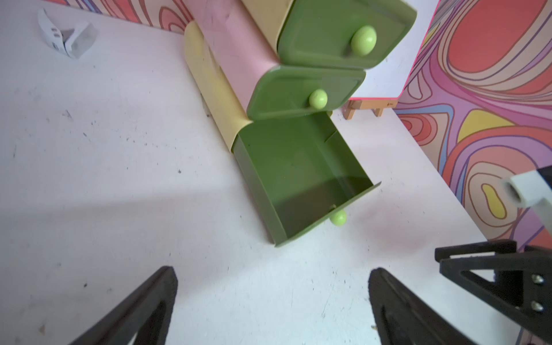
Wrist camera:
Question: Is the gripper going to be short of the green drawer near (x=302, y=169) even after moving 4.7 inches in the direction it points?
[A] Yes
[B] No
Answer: [A]

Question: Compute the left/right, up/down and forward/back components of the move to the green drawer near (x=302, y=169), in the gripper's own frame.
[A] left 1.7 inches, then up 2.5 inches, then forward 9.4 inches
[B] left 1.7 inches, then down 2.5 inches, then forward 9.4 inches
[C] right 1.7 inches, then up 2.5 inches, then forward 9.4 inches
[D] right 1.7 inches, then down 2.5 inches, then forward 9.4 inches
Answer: [D]

